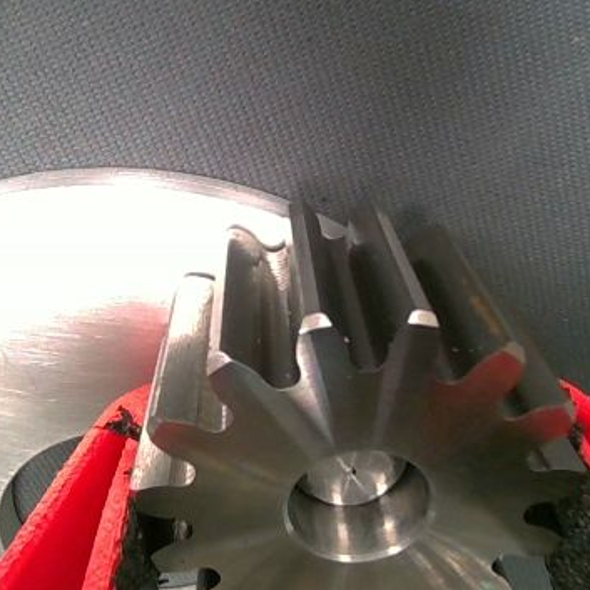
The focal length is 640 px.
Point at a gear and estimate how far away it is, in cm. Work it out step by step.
Location: (348, 475)
Opposite edges: (147, 418), (570, 418)
Apparent span = 570 - 147 = 423 px
Real span: about 4.5 cm
Distance from the camera = focal length * real span / apparent span = 640 * 4.5 / 423 = 6.8 cm
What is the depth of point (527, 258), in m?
0.105
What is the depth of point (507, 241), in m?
0.104
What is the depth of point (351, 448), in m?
0.067
